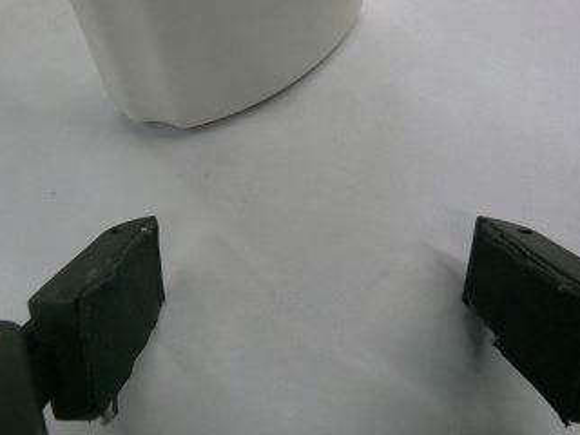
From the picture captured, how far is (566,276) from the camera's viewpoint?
0.215ft

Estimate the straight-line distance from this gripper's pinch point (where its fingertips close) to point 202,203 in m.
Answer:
0.033

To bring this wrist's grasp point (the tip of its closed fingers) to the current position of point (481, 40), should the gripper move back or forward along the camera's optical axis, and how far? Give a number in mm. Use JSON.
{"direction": "forward", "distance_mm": 35}

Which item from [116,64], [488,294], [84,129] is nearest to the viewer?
[488,294]

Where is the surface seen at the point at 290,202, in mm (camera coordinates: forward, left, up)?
(115, 0, 4)

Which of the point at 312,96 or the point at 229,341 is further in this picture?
the point at 312,96

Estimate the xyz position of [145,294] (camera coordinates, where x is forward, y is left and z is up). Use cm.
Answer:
(8.0, 3.0, -1.6)

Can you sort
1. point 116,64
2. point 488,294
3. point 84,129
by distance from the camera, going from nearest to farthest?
point 488,294 → point 116,64 → point 84,129

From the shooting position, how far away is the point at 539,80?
0.138m

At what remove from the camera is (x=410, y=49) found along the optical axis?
0.474ft

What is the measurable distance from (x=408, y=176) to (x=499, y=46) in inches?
2.77

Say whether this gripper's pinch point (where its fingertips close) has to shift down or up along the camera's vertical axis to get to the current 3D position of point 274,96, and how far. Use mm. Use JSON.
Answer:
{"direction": "up", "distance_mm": 47}

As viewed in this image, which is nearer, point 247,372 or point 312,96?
point 247,372

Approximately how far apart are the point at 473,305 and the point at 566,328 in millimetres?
25

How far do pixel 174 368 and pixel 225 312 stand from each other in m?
0.018

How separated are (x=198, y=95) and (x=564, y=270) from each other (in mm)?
99

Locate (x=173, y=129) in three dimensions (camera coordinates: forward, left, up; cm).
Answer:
(12.7, 3.8, 2.8)

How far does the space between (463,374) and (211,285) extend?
0.216ft

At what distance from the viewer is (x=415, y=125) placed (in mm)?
129

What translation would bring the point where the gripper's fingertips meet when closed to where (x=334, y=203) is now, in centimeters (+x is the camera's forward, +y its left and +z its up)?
(0.3, -0.7, 1.0)

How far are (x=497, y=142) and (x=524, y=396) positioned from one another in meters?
0.075

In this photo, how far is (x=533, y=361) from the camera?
70 mm

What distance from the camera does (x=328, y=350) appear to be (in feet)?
0.317

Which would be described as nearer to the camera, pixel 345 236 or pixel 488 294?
pixel 488 294

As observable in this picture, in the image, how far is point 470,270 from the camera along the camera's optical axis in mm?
87

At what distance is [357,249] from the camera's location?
109 mm

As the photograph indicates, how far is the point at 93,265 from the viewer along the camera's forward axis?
0.067 meters
